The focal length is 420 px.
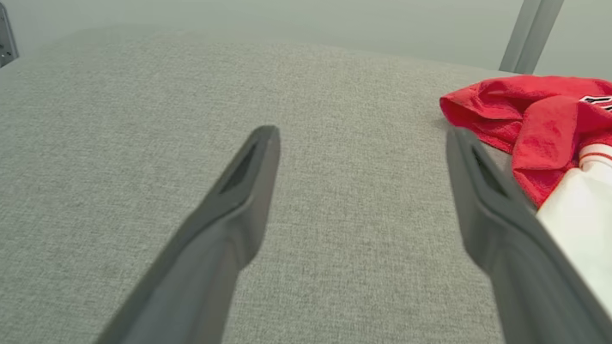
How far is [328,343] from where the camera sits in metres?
0.206

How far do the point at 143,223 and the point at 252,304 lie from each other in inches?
3.18

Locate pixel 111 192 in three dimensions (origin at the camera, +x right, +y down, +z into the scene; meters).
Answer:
(-0.116, 0.011, 0.263)

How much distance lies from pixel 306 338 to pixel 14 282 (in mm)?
144

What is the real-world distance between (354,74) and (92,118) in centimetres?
23.0

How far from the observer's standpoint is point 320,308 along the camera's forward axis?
218 mm

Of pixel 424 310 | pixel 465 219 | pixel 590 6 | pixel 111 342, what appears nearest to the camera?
pixel 111 342

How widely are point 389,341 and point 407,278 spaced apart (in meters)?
0.037

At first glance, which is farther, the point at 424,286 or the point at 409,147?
the point at 409,147

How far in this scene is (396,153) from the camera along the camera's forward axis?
0.306 m

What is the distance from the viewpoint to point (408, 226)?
0.840 feet

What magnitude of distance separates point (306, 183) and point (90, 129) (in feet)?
0.526

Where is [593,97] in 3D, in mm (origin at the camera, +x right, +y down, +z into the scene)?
(226, -57, 303)

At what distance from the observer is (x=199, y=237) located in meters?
0.077

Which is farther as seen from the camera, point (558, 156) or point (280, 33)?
point (280, 33)

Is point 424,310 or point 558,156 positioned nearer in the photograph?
point 424,310

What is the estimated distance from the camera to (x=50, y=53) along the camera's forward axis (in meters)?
0.411

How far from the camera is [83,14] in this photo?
2.618ft

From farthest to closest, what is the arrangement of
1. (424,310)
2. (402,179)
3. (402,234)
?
(402,179)
(402,234)
(424,310)

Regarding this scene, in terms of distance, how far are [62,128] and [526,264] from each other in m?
0.322

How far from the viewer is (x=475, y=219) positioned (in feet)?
0.270

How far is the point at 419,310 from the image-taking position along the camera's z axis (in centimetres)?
21.9

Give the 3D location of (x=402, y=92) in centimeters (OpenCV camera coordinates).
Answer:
(9.2, -7.5, 38.2)
